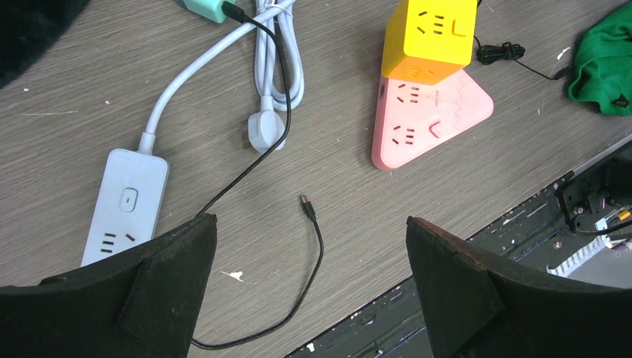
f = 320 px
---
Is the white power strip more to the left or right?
left
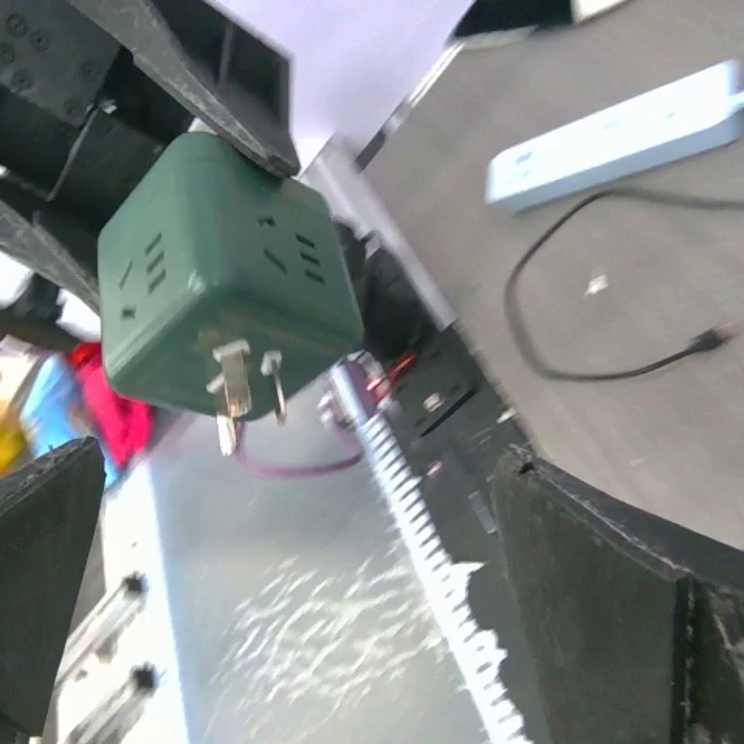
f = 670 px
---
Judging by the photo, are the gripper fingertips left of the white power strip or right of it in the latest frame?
left
